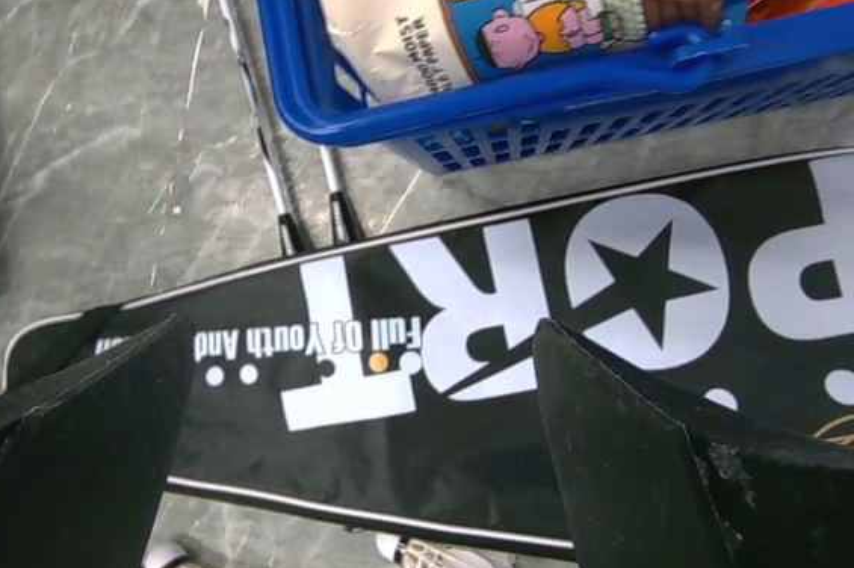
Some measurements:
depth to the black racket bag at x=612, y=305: 35.2 centimetres.
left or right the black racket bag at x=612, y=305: Right.
